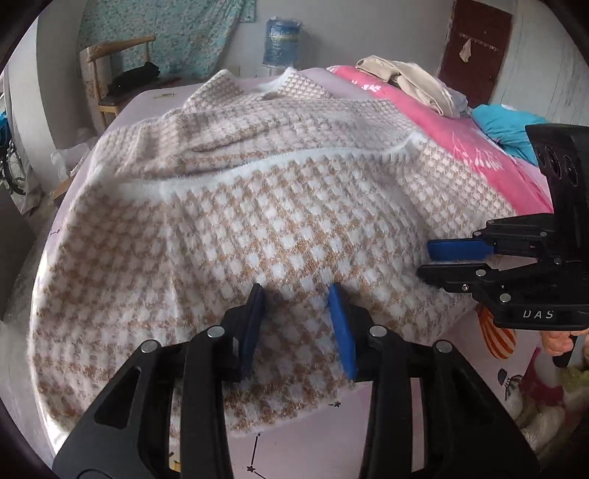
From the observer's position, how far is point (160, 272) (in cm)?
11.6

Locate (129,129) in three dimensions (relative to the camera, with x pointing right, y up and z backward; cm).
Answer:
(-21.4, 13.7, -20.9)

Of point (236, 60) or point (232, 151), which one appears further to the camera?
point (236, 60)

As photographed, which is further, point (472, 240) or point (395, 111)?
point (395, 111)

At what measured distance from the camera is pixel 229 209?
142 millimetres

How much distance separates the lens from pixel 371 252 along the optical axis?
5.07 inches

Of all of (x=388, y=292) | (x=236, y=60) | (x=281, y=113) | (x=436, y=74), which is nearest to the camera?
(x=388, y=292)

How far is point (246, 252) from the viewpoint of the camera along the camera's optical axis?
0.13m

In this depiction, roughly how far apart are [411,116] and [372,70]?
0.889 ft

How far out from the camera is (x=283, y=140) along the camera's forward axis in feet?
0.63

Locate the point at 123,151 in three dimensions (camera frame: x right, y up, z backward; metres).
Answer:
(-0.194, 0.093, -0.186)

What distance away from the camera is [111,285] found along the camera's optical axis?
103mm

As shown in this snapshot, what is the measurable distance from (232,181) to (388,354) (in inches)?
5.66

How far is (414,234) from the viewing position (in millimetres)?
146

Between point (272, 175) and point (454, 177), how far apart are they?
215 millimetres

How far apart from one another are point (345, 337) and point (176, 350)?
0.07 m

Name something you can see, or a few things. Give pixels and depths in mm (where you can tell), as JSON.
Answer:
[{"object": "pale lilac bed sheet", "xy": [313, 435]}, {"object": "fuzzy tan-and-white houndstooth sweater", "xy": [258, 206], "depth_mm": 144}]

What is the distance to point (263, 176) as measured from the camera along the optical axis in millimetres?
158
